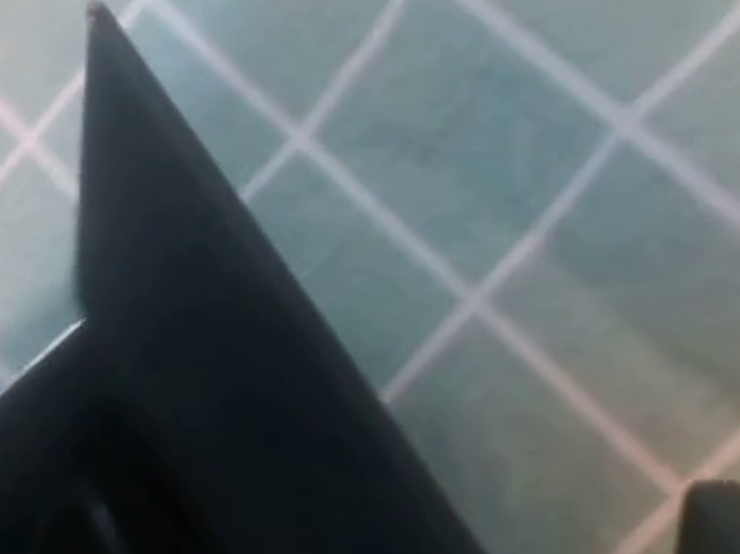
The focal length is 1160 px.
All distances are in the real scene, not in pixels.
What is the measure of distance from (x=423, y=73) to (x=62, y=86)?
7.6 centimetres

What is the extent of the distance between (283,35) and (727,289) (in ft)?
0.311

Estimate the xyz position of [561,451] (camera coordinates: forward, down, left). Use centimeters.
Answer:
(19.8, 3.0, -3.3)

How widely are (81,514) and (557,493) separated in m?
0.085

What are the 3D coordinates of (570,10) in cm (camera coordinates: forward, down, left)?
(21.0, -4.6, -3.5)

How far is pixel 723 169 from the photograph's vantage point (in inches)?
7.77

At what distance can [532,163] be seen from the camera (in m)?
0.208

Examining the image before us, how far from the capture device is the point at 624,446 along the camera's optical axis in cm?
19.5

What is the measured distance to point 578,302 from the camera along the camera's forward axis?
0.201 m

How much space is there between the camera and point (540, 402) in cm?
20.1

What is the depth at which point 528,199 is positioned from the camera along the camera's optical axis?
8.14 inches

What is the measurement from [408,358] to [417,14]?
0.208 feet

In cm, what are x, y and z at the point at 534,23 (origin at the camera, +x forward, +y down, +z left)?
(21.2, -4.5, -2.9)

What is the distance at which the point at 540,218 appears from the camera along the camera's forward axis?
20.6 centimetres

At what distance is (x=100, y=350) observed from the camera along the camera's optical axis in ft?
0.701

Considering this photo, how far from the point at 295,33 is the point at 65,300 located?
0.070 meters

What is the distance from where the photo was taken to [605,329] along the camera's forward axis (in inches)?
7.83

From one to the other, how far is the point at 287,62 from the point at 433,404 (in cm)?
7.2
